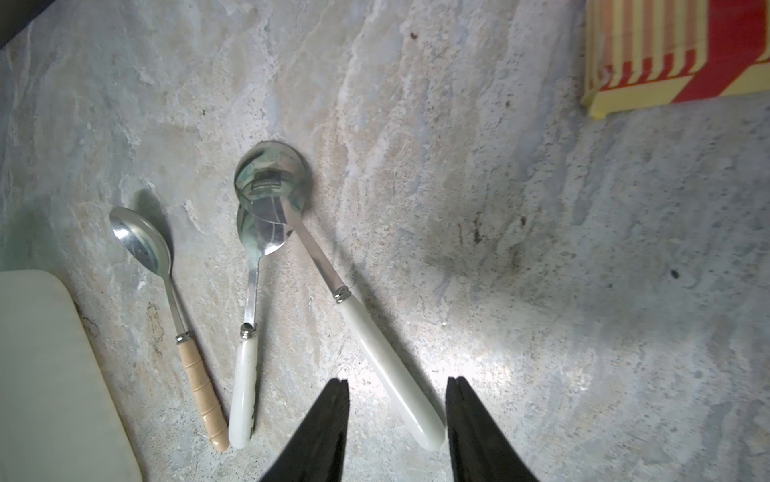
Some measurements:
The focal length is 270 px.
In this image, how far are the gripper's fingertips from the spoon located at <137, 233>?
19.3 cm
